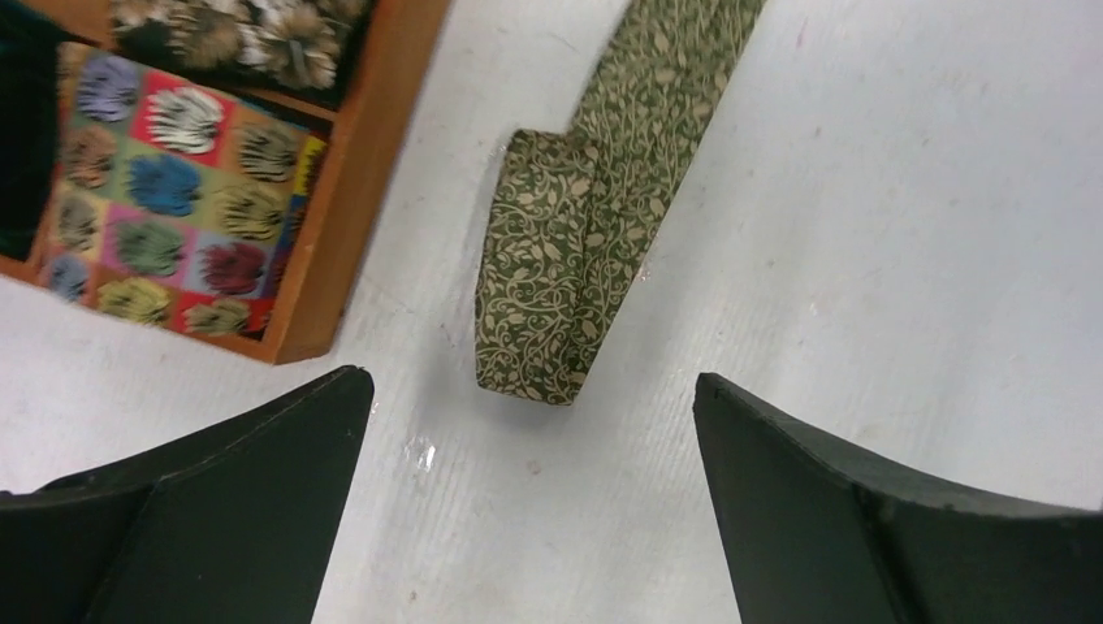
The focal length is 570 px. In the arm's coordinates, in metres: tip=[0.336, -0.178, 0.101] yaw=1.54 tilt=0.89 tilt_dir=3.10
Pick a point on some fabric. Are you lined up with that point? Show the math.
Fabric: pixel (591, 178)
Spot straight below the gripper: (534, 366)
Offset right in the picture ≈ 0.020 m
Offset up in the picture ≈ 0.069 m
Picture right, in the arm's axes = (cos(yaw), sin(yaw)) = (cos(1.54), sin(1.54)) = (0.031, 1.000)
Picture up, in the arm's axes = (-sin(yaw), cos(yaw)) = (-1.000, 0.031)
Move = offset right · picture right + offset up · picture up = 0.020 · (0.031, 1.000) + 0.069 · (-1.000, 0.031) = (-0.068, 0.022) m
Goal = tip + move = (0.336, -0.178) + (-0.068, 0.022) = (0.268, -0.156) m
Distance to move = √((-0.068)² + 0.022²) = 0.071 m
Lined up (within 0.02 m)? 0.071 ≥ 0.02, so no
